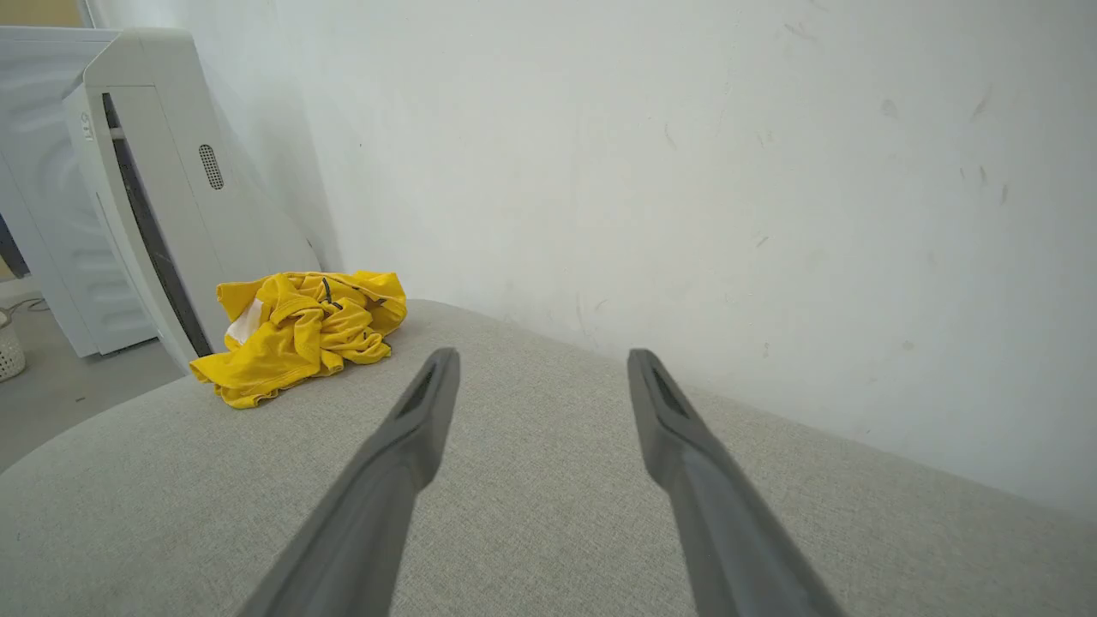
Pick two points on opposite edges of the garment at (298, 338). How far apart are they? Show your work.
Real span ≈ 11.5 cm
Edges: (287, 273), (305, 380)
Span in the image = √((305 - 287)² + (380 - 273)²) = 109 px
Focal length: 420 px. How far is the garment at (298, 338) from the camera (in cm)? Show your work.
Depth = focal length × real span / span in the image = 420 × 11.5 / 109 = 44.3 cm
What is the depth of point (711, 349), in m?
0.543
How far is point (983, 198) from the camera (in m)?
0.339
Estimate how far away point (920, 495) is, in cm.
29.0
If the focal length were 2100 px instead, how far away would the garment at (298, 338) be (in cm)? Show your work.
Depth = focal length × real span / span in the image = 2100 × 11.5 / 109 = 221.6 cm
